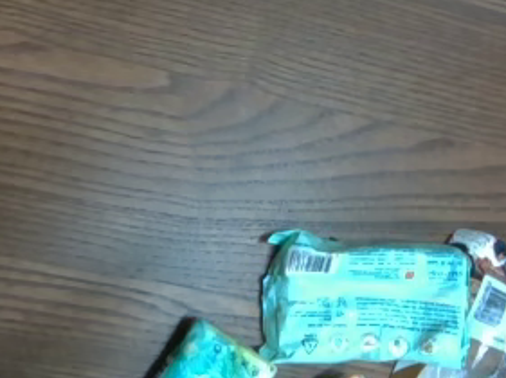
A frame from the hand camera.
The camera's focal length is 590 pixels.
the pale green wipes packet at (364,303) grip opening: 6 centimetres.
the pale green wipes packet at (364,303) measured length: 12 centimetres.
